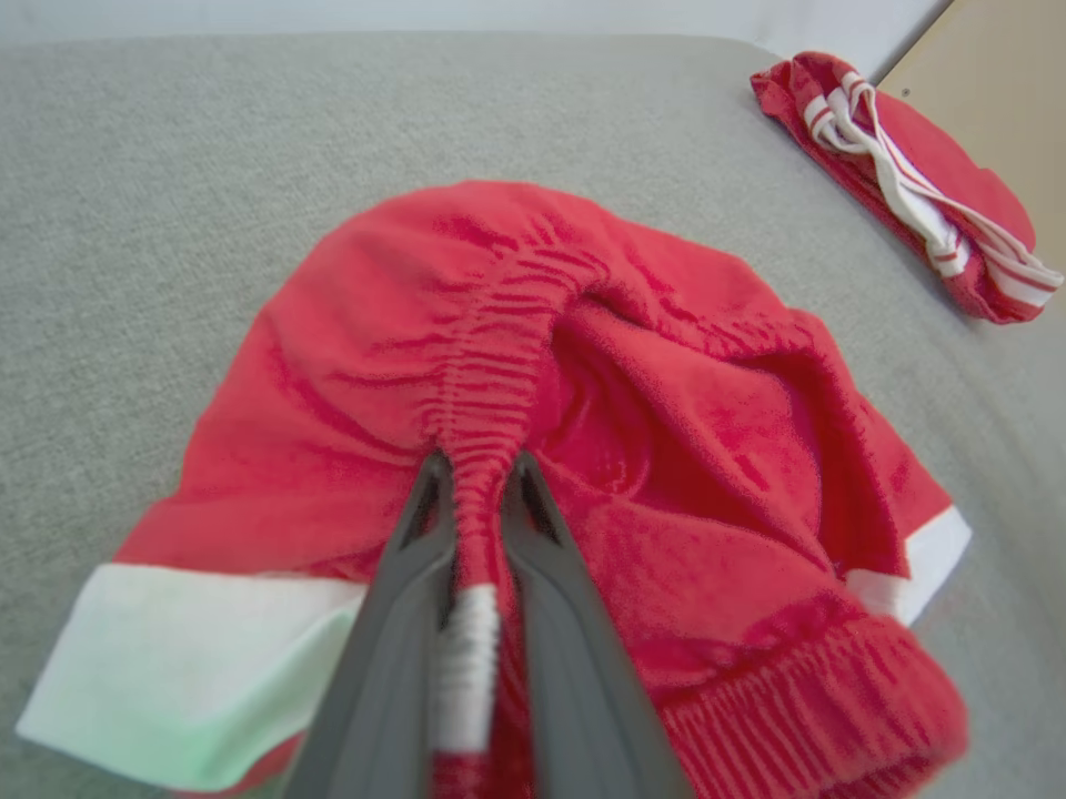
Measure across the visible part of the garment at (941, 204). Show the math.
Actual span ≈ 19.6 cm
Edges: (794, 58), (1043, 305)
Span in pixels = √((1043 − 794)² + (305 − 58)²) = 351 px
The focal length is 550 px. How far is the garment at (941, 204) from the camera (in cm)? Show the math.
Distance = focal length × actual span / span in pixels = 550 × 19.6 / 351 = 30.7 cm
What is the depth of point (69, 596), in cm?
10.3
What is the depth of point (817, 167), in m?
0.356
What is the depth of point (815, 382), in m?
0.138
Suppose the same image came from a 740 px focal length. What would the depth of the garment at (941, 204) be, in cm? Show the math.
Distance = focal length × actual span / span in pixels = 740 × 19.6 / 351 = 41.3 cm
